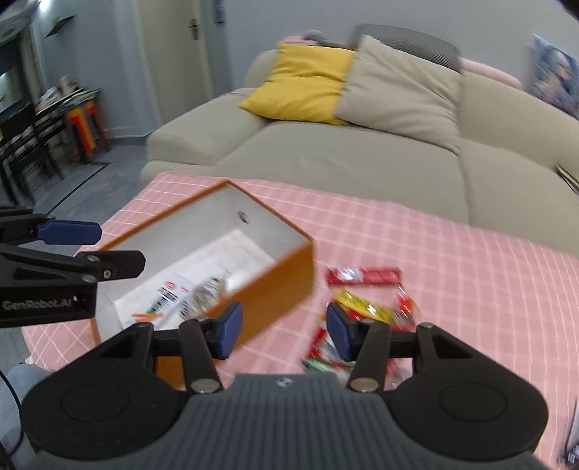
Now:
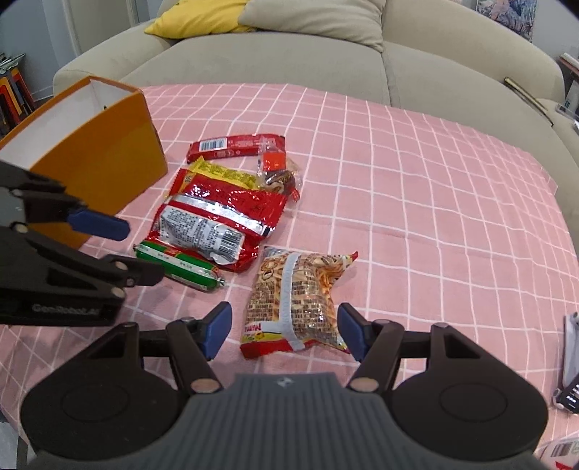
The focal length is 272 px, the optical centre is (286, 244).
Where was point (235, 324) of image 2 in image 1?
hidden
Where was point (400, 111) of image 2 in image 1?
[478, 233]
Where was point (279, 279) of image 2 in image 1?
hidden
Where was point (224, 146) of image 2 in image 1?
[360, 279]
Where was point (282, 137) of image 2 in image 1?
[400, 271]
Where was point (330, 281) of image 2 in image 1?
hidden
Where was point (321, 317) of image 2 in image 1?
hidden
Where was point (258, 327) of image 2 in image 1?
hidden
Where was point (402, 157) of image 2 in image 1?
[480, 287]
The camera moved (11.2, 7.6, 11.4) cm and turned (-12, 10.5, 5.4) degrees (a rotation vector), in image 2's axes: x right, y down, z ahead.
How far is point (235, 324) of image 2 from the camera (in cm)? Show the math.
In image 1: hidden, so can't triangulate
Estimated depth ≈ 20.4 cm
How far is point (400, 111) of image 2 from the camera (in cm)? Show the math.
In image 1: (478, 233)
Lens distortion: too large to triangulate
Estimated depth ≈ 42.0 cm
